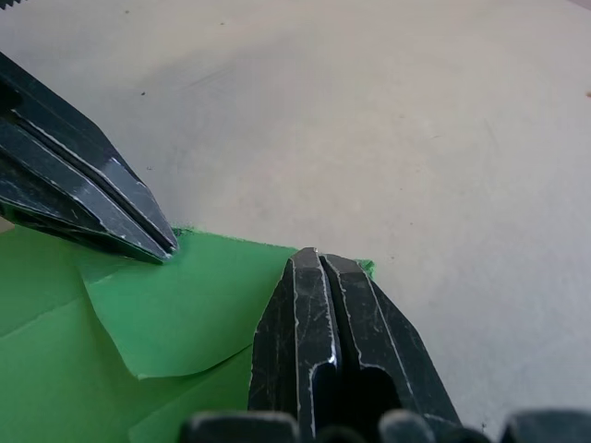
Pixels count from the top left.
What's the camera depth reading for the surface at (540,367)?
89 mm.

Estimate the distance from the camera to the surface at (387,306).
70 mm.

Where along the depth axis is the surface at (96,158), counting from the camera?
97 mm.

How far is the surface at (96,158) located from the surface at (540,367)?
127 mm.

